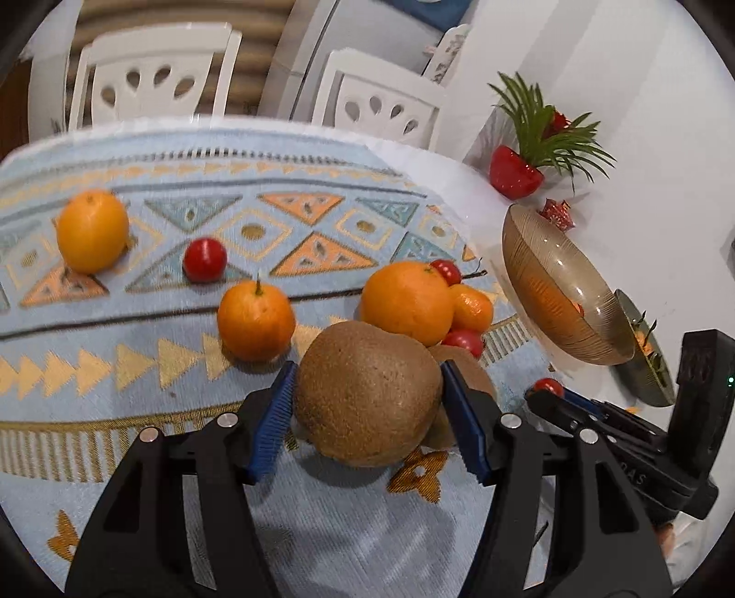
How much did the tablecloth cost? I can't tell the tablecloth's price from a photo.
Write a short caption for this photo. A gripper reaches for a brown fruit among oranges on a patterned tablecloth.
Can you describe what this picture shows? A black gripper with blue pads is around a round brown fruit on a table with a blue patterned cloth, with orange fruits, small red round items, bowls and a potted plant nearby, and white chairs behind.
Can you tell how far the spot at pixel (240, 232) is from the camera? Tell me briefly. 7.5 in, roughly.
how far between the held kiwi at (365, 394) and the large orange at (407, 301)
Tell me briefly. 3.0 in or so.
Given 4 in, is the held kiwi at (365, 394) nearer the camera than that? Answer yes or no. Yes.
